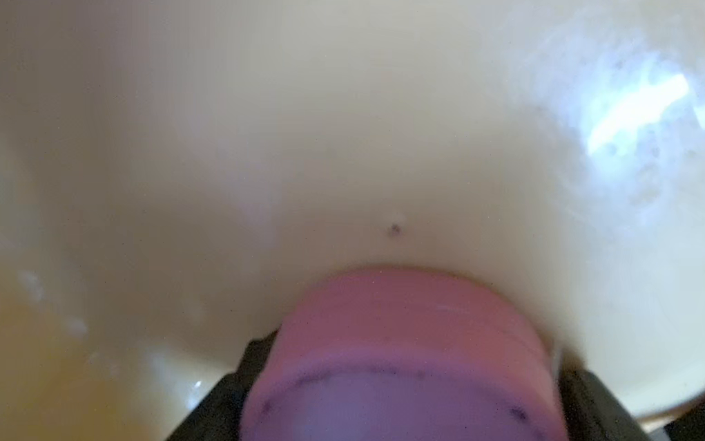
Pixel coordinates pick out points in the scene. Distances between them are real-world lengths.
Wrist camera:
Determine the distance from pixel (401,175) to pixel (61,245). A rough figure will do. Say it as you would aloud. seven centimetres
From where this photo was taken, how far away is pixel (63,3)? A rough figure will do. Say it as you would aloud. eight centimetres
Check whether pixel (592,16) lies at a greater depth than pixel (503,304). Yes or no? no
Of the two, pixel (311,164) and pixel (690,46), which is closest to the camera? pixel (690,46)
